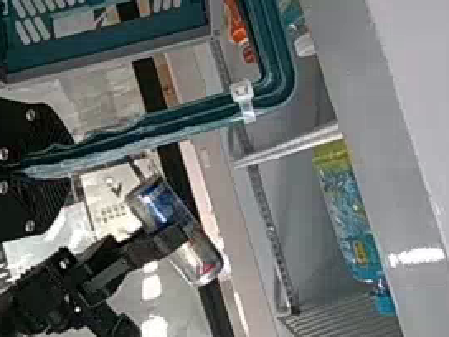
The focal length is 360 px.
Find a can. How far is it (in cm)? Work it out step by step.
Position in the image: (155, 205)
Edge pixels: (140, 186), (213, 278)
Span in pixels = sqrt((213 - 140)**2 + (278 - 186)**2) = 117 px
True span ~ 13.6 cm
Depth = focal length * true span / span in pixels = 360 * 13.6 / 117 = 41.8 cm
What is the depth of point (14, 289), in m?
0.51
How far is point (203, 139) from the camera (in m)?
0.65
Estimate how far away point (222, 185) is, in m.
0.64
